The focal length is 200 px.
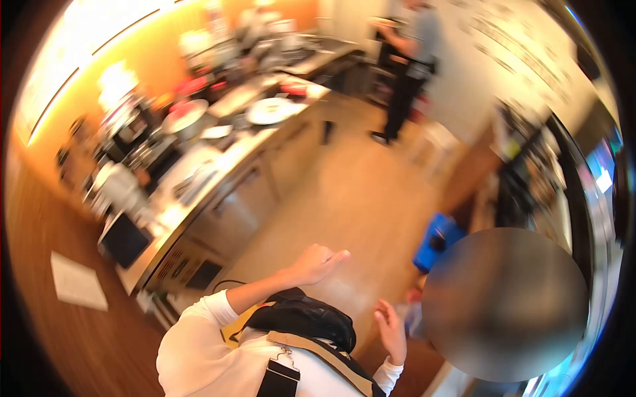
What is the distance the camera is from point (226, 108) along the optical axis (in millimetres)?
872

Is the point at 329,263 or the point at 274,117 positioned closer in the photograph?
the point at 329,263

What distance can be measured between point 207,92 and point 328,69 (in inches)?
40.81

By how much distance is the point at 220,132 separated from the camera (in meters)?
0.851

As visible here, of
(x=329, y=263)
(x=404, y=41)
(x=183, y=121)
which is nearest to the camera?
(x=329, y=263)

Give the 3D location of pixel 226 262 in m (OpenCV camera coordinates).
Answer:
(-0.618, 0.442, 1.229)

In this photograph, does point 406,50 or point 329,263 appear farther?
point 406,50

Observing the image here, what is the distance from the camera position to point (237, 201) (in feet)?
3.285

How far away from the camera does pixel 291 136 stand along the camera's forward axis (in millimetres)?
1116

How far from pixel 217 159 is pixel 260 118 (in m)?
0.283

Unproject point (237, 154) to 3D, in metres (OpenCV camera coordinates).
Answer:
(-0.361, -0.194, 0.859)

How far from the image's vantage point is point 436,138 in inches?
56.60

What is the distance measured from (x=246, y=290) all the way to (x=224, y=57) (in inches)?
47.43

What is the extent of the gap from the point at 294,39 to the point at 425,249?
1851 millimetres

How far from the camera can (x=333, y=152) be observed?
185.1cm

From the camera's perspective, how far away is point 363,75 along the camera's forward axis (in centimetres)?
195.0

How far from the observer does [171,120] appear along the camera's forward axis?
0.783m

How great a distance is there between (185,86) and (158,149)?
0.396 metres

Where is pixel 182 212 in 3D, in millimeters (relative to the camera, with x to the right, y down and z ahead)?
(-547, 62, 692)

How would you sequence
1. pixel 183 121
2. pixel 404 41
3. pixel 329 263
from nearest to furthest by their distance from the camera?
pixel 329 263, pixel 183 121, pixel 404 41

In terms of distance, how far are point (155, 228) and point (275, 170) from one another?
71.6 cm

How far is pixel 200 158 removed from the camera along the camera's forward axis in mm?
833

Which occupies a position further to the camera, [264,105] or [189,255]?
[264,105]
